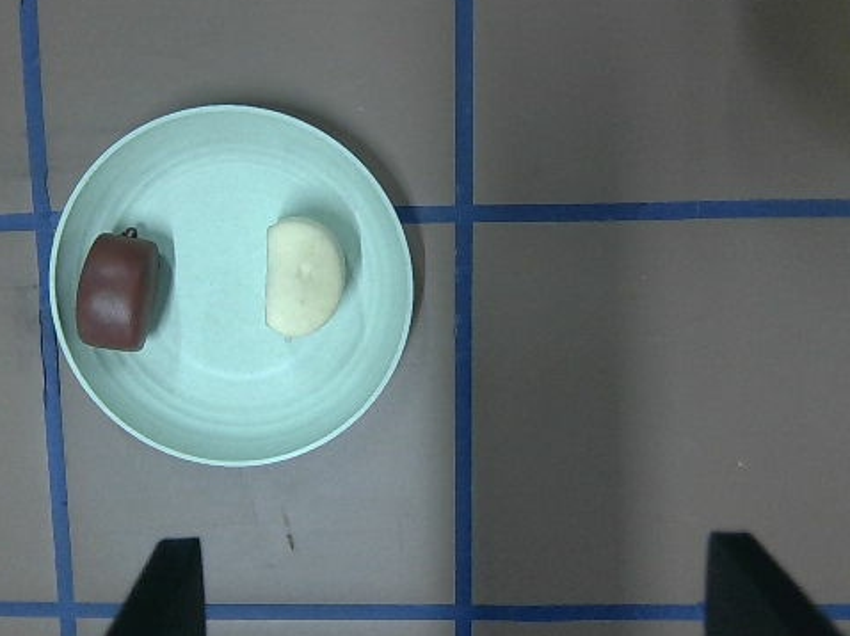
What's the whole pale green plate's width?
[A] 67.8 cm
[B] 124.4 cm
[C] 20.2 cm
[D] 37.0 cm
[C]
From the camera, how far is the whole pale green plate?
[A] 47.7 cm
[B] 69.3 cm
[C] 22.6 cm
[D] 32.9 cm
[A]
